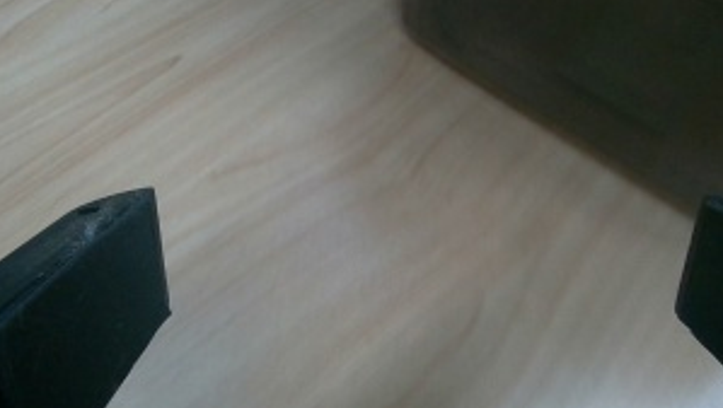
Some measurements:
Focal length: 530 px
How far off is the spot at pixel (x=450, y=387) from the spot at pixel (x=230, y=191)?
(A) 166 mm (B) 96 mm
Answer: B
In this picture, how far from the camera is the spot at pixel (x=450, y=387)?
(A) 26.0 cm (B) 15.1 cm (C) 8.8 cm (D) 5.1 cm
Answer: B
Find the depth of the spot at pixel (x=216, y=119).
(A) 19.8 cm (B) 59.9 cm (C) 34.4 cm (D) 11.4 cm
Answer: A
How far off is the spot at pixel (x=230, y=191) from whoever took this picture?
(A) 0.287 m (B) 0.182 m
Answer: B
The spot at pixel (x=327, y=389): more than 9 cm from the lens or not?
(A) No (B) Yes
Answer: B
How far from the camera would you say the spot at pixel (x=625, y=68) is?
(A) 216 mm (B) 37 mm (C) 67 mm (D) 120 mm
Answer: A
